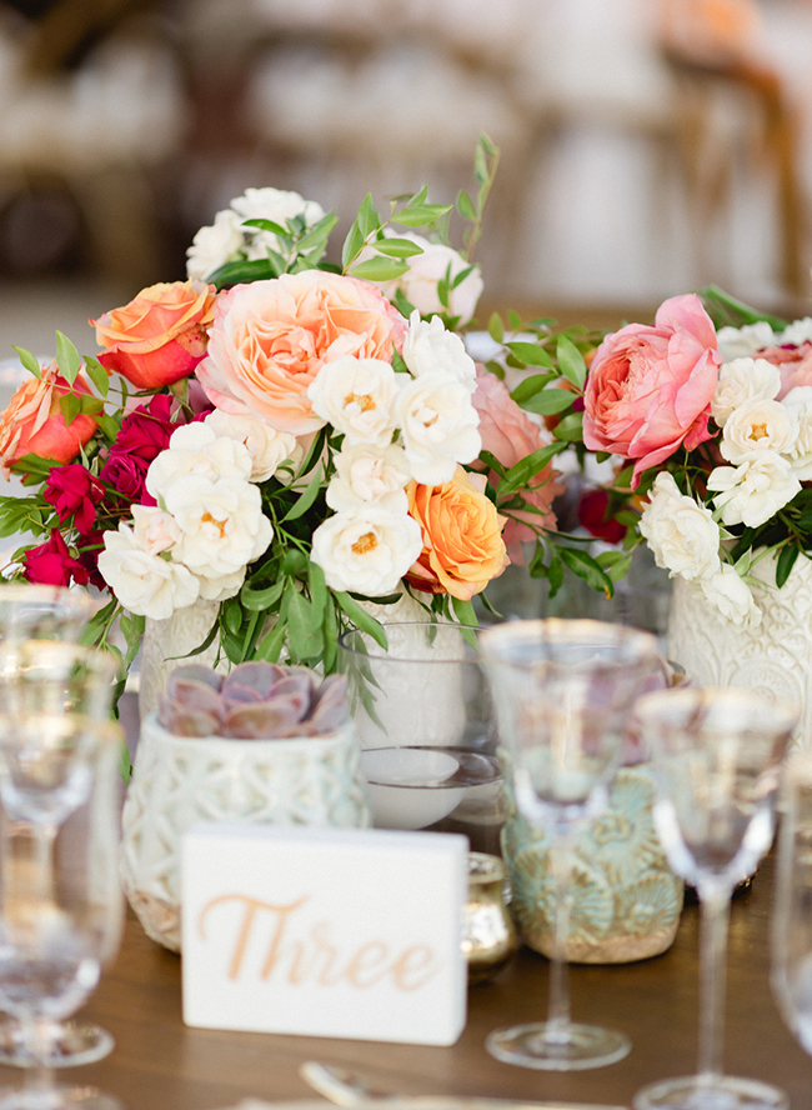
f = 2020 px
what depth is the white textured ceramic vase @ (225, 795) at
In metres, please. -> 0.909
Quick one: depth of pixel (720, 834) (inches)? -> 32.1
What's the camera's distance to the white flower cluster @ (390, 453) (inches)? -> 39.9
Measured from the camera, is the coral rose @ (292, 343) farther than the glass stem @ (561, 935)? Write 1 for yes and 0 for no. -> 1
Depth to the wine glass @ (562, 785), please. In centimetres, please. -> 85.0
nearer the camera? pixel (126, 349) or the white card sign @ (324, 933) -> white card sign @ (324, 933)
